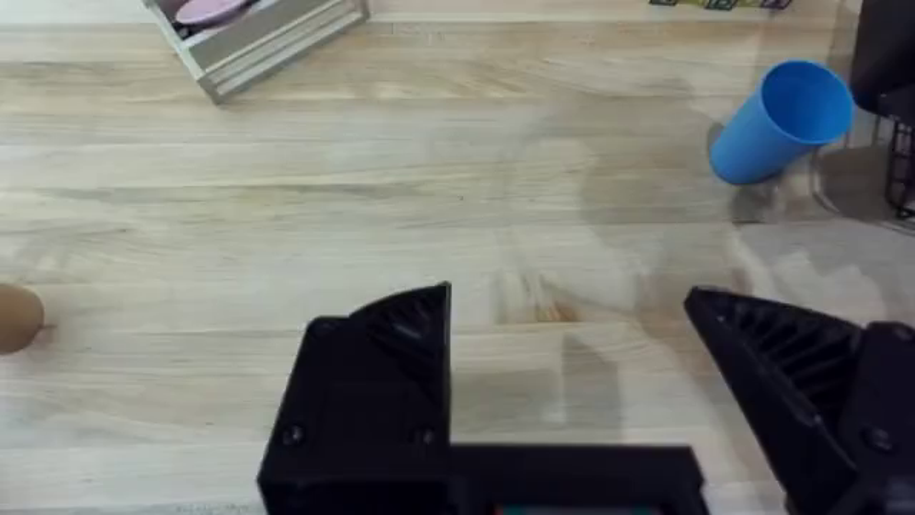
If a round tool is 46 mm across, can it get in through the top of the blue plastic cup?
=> Yes.
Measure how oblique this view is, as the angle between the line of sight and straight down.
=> 17 deg.
